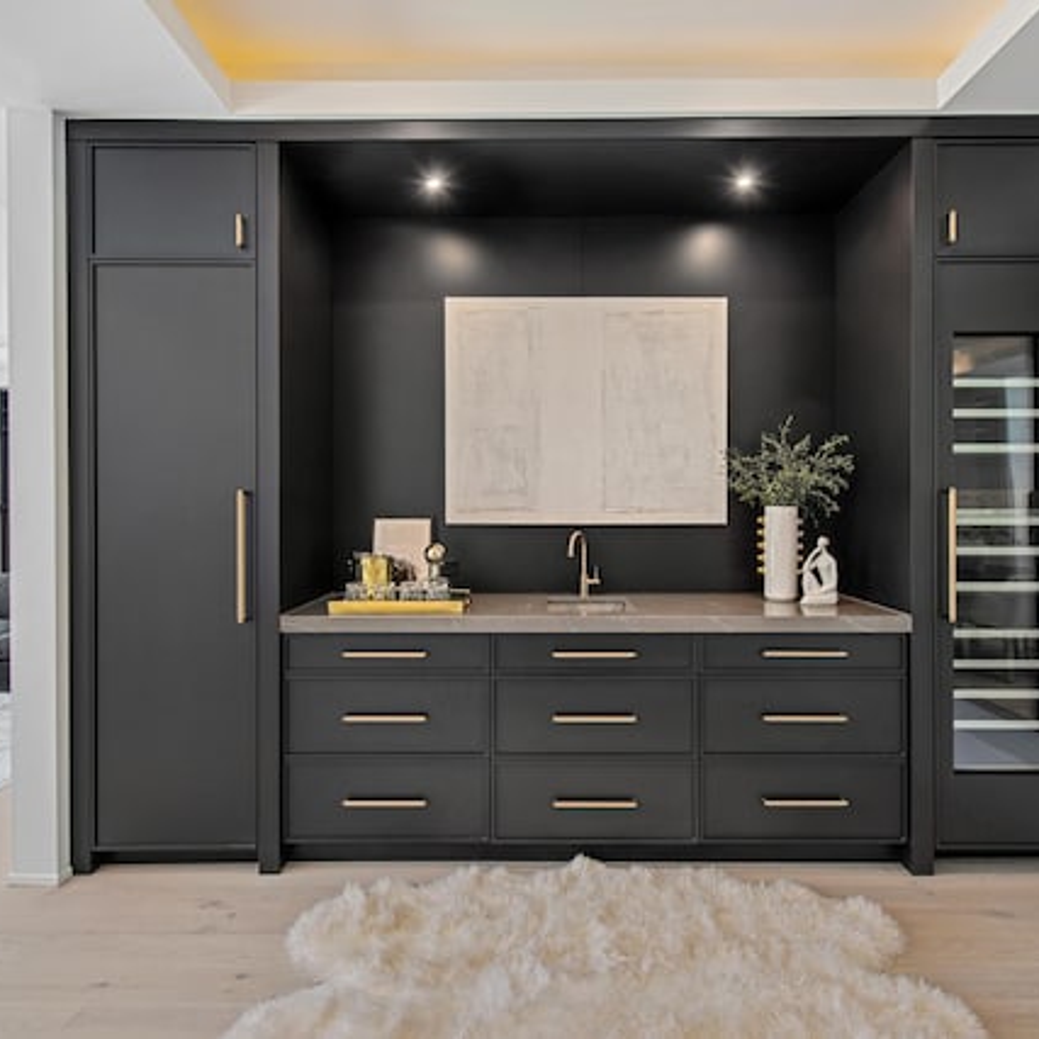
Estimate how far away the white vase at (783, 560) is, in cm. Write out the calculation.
Edge pixels: (781, 506), (781, 603)
Actual span: about 37.4 cm
Span in the image = 603 - 506 = 97 px
Focal length: about 890 px
Distance from the camera = focal length * actual span / span in the image = 890 * 37.4 / 97 = 343.2 cm
